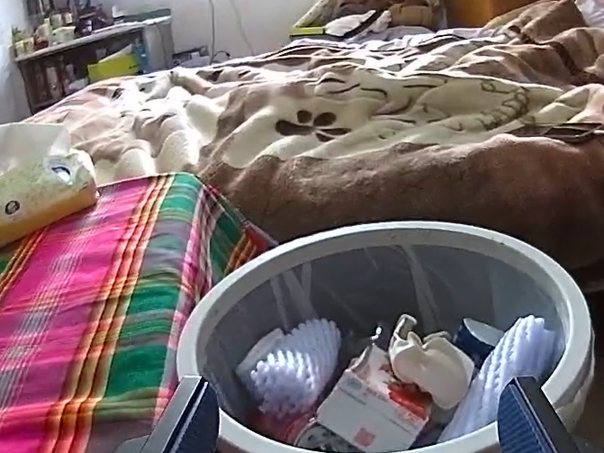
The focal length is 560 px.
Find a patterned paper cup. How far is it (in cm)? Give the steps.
Position in the image: (428, 357)
Opposite edges: (392, 335), (466, 387)
Size in the image = sqrt((466 - 392)^2 + (387 - 335)^2) = 90 px
Actual size: about 5.2 cm
Distance from the camera = focal length * actual size / size in the image = 560 * 5.2 / 90 = 32.4 cm
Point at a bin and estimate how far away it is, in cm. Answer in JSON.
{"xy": [392, 230], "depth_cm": 42.0}
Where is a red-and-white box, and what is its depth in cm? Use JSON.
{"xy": [374, 401], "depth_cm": 28.2}
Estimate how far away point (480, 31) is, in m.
1.85
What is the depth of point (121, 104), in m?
1.38
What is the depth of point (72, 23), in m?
2.39
